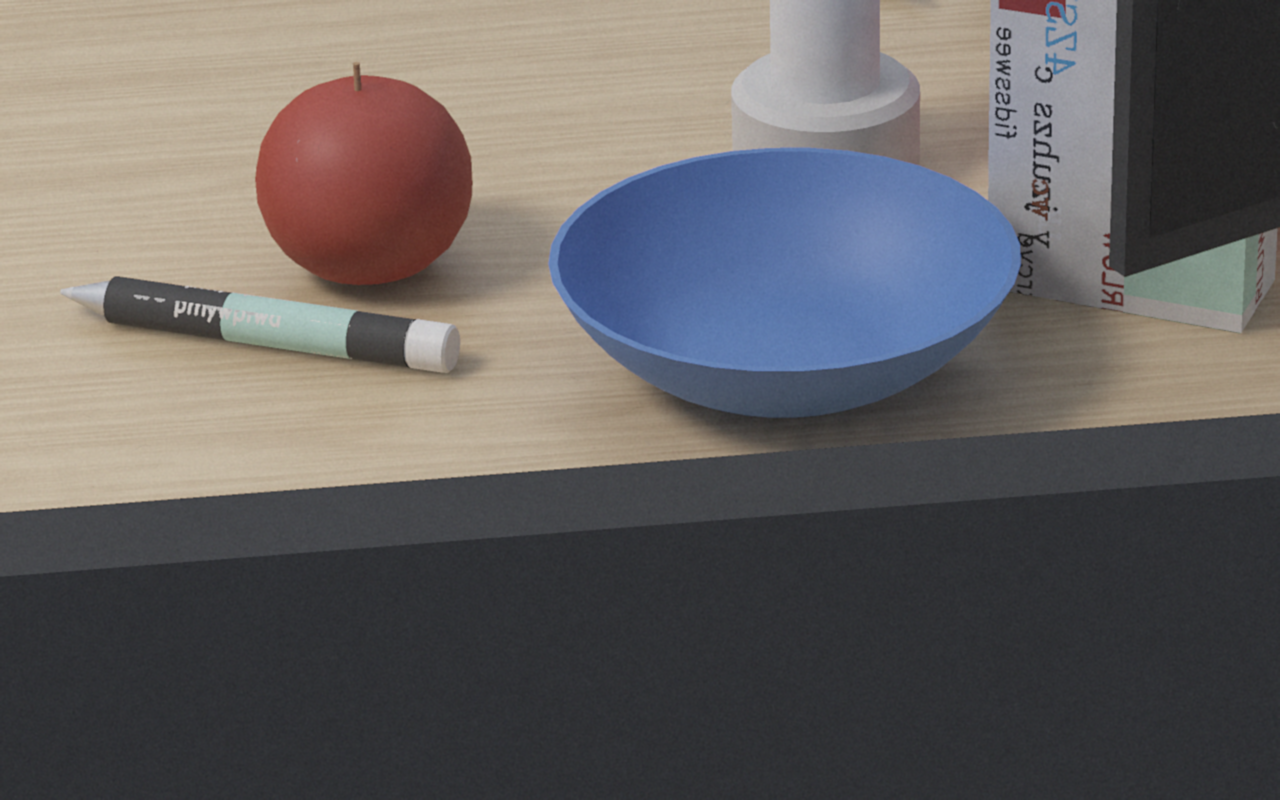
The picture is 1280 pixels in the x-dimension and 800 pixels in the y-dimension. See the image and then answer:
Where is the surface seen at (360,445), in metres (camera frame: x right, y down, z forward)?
(-0.093, 0.015, 1.415)

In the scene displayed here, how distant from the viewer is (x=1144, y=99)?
127.6 centimetres

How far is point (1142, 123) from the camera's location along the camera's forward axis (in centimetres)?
128.0

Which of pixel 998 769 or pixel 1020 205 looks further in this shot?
pixel 1020 205

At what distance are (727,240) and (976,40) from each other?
0.218 metres

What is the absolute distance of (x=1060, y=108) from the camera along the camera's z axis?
144.7 centimetres

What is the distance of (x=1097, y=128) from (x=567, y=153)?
23.5 cm

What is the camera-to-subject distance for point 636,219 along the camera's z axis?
148.3 centimetres

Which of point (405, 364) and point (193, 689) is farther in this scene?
point (405, 364)

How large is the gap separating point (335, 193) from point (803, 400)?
7.57 inches

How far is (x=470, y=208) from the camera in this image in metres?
1.559

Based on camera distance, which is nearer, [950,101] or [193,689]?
[193,689]

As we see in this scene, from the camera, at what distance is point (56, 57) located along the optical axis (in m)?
1.680

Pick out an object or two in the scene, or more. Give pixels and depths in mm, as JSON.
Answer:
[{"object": "marker", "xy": [272, 322], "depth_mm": 1463}]

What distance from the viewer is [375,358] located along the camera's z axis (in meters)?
1.455

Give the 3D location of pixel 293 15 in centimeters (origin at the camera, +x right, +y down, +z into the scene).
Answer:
(-13.9, -15.4, 170.7)

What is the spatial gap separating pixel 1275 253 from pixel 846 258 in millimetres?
149

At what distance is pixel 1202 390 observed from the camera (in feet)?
4.690
